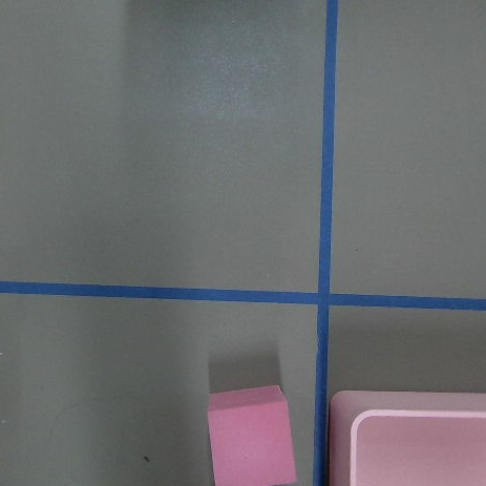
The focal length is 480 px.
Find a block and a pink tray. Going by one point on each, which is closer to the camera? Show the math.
Block: pixel (250, 427), depth ≈ 35.3 cm
Pink tray: pixel (404, 446), depth ≈ 41.7 cm
Compare the depths: 35.3 < 41.7
Answer: block
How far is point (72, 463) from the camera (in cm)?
41.5
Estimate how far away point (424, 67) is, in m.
0.441
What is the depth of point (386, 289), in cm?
42.6
